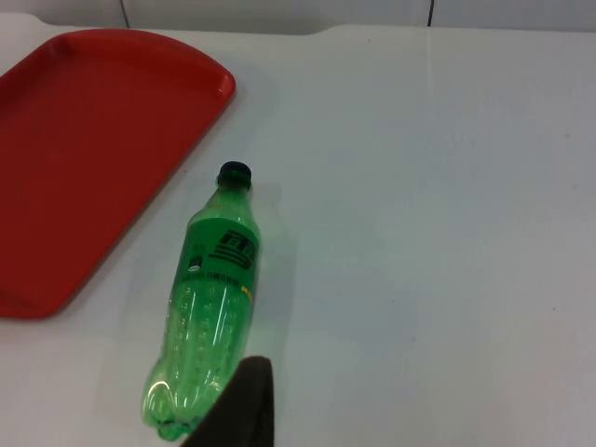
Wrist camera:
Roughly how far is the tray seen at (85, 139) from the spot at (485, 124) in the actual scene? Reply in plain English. Around 41.7 cm, point to point.
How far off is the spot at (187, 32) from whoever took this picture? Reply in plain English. Roughly 73.2 cm from the viewpoint.
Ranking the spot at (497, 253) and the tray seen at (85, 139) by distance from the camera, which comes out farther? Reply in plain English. That's the tray seen at (85, 139).
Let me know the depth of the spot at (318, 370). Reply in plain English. About 42.3 cm.
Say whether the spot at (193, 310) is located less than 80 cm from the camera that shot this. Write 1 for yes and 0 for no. 1
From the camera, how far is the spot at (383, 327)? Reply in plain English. It's 44.5 cm away.
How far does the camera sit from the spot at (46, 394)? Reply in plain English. That's 41.7 cm.
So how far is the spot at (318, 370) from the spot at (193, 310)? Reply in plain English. Roughly 10.5 cm in a straight line.
